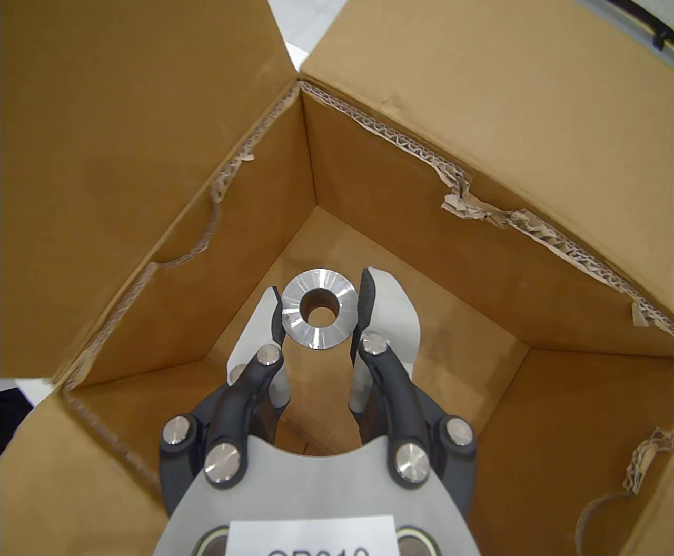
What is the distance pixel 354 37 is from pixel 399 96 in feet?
0.158

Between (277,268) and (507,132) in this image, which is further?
(277,268)

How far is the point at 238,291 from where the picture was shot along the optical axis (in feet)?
0.825

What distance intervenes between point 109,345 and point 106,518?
3.33 inches

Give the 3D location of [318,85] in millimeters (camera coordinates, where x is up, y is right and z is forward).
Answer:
(114, -9, 148)

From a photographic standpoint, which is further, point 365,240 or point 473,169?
point 365,240

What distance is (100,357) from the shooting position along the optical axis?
0.141 m

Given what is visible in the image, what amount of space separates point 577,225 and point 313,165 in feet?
0.604

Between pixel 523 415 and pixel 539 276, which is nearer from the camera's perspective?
pixel 539 276

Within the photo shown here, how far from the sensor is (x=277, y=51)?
0.126 meters

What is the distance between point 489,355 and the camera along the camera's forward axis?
0.272 m

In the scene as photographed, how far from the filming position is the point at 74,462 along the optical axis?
11.4 centimetres

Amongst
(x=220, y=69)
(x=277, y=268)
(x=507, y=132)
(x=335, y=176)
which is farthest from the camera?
(x=277, y=268)

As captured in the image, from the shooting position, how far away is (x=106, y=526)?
0.106 m

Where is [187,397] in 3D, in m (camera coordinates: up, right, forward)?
(-0.099, -0.118, 0.204)

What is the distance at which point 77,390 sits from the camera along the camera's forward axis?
136 millimetres

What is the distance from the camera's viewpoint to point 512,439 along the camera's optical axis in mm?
228

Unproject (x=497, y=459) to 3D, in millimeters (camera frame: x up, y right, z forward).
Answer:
(-171, 154, 230)

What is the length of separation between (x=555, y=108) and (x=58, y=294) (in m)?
0.264

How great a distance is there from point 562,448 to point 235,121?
0.315m

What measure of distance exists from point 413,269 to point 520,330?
12.1cm

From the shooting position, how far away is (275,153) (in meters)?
0.167

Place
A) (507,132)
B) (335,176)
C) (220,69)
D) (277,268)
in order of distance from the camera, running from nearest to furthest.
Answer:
1. (220,69)
2. (507,132)
3. (335,176)
4. (277,268)
